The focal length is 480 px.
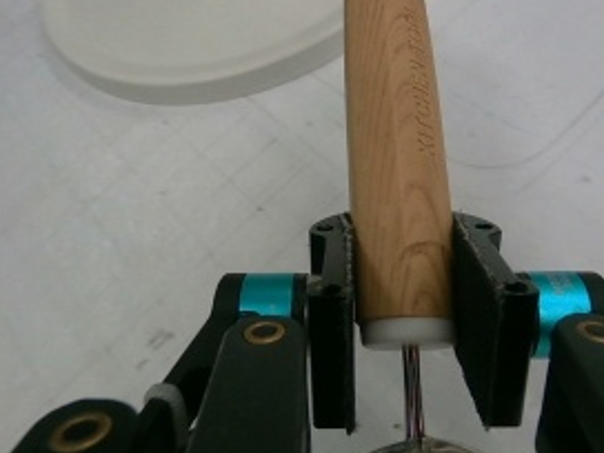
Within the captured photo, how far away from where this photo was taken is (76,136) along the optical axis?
0.736 ft

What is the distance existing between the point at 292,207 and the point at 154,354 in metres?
0.067

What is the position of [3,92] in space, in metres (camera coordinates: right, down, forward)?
(-0.147, -0.066, 0.255)

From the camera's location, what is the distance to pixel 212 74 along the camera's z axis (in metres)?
0.202

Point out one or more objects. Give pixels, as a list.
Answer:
- small wire-mesh strainer (398, 180)

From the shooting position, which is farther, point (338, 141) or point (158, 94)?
point (158, 94)

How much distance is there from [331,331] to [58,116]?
0.210 metres

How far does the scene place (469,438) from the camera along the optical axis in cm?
12.4

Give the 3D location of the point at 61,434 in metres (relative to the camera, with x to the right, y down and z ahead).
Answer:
(-0.026, 0.023, 0.054)

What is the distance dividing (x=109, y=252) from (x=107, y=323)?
28 mm

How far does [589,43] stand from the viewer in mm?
170

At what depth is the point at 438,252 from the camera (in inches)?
3.32

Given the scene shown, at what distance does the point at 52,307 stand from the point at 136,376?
47 millimetres

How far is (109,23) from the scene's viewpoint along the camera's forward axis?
0.784ft

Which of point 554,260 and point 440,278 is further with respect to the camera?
point 554,260

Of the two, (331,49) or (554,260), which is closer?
(554,260)

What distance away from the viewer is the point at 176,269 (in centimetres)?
17.7

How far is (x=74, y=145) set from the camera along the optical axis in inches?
8.75
